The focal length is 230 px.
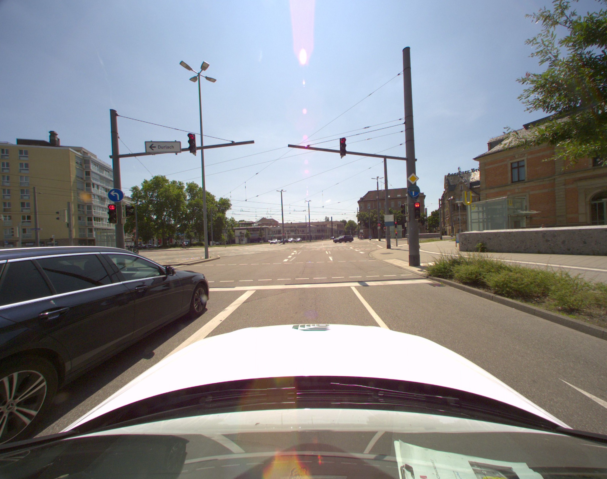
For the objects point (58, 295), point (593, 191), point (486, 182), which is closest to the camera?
point (58, 295)

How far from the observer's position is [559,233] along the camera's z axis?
38.7 ft

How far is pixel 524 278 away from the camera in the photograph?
504 cm

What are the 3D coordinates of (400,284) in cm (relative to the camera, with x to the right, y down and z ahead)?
(295, 147, 724)

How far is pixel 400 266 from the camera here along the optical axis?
461 inches

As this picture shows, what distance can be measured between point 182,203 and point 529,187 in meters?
70.1

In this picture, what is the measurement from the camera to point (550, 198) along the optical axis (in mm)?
24347

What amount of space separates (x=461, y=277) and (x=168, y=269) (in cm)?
771

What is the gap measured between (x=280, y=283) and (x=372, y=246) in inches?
988

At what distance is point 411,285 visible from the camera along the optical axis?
7133 mm

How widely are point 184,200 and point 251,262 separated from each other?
201ft

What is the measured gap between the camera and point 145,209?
58.1 m

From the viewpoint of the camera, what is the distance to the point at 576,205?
2212cm

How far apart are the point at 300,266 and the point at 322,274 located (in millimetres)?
3131

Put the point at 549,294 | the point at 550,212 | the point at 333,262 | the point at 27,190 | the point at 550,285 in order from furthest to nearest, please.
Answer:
1. the point at 27,190
2. the point at 550,212
3. the point at 333,262
4. the point at 550,285
5. the point at 549,294

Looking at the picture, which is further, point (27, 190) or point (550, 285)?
point (27, 190)

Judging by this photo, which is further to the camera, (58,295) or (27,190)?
(27,190)

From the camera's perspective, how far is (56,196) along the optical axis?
48.8m

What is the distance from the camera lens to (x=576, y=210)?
73.0ft

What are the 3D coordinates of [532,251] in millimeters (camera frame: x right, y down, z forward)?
(12675, 752, 12820)

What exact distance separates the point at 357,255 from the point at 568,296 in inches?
606

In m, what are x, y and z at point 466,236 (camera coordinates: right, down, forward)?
(11.32, -0.14, 16.22)

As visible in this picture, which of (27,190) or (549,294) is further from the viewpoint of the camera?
(27,190)
